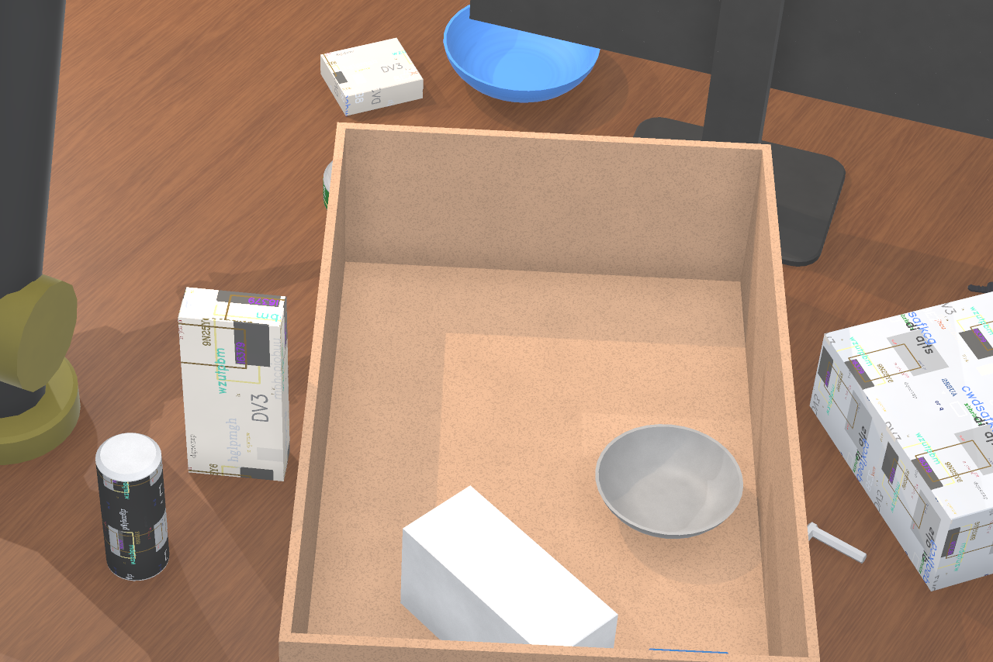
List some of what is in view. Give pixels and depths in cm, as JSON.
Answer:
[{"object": "box", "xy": [235, 383], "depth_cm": 196.2}]

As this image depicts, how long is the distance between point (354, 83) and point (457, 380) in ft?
1.371

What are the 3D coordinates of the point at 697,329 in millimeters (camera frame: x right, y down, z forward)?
(191, -2, 2203)

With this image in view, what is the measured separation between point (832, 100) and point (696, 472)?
1.347 feet

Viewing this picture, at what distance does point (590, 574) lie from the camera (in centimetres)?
198.2

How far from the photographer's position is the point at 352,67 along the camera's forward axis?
2423 mm

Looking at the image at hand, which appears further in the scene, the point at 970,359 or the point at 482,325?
the point at 482,325

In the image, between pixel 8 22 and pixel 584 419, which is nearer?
pixel 8 22

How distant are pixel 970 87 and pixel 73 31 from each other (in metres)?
0.956

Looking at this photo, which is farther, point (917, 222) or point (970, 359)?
point (917, 222)

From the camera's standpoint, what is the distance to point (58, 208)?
2286 millimetres

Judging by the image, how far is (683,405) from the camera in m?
2.131

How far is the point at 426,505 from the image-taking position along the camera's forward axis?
2.029 metres

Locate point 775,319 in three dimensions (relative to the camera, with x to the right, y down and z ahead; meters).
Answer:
(0.239, -0.010, 1.991)

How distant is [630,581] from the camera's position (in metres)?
1.979

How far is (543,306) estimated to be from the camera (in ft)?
7.266

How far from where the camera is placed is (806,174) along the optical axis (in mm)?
2361

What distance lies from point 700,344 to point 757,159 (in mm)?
184
